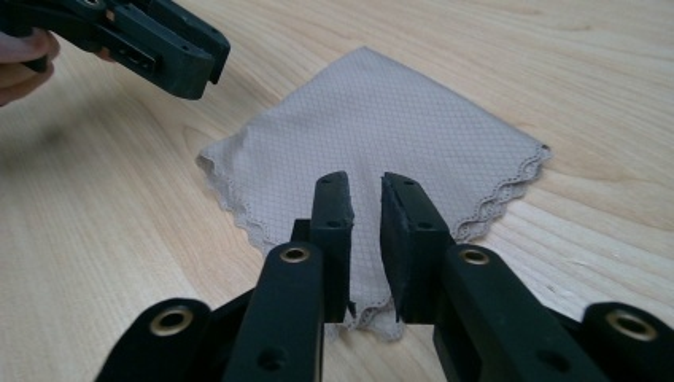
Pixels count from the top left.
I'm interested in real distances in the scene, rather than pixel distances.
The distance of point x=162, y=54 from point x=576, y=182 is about 18.9 cm.
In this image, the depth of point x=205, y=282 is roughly 15.7 cm.
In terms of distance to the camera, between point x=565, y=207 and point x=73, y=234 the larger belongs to point x=73, y=234.
